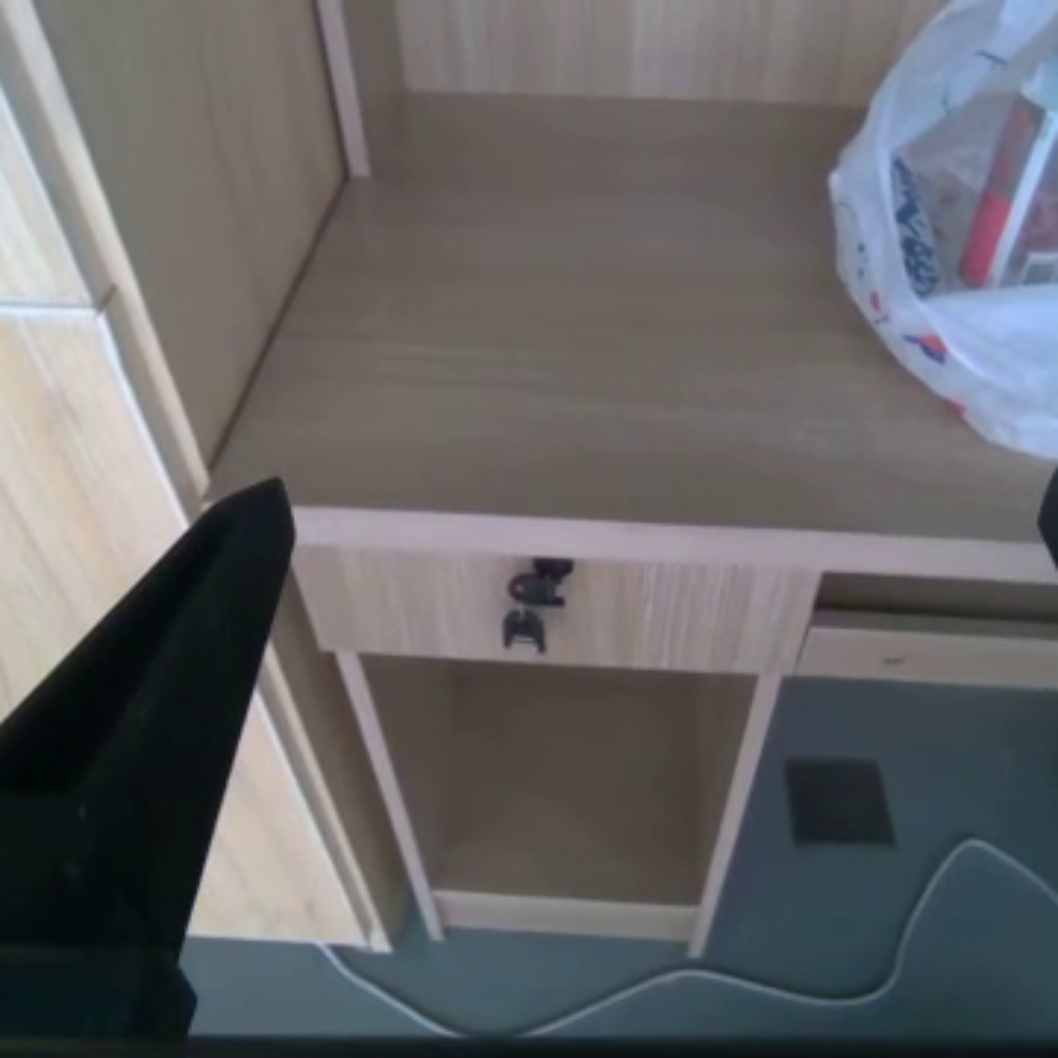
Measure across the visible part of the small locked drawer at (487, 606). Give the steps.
Physical size: about 29.1 cm
Edges: (307, 597), (806, 623)
Size in pixels = sqrt((806 - 307)^2 + (623 - 597)^2) = 500 px
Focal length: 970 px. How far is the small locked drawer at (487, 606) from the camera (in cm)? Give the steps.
Depth = focal length * physical size / size in pixels = 970 * 29.1 / 500 = 56.5 cm
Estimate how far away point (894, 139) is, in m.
0.529
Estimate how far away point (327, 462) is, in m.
0.505
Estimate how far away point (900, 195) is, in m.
0.516
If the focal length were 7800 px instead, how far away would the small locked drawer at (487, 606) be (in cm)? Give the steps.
Depth = focal length * physical size / size in pixels = 7800 * 29.1 / 500 = 454.0 cm
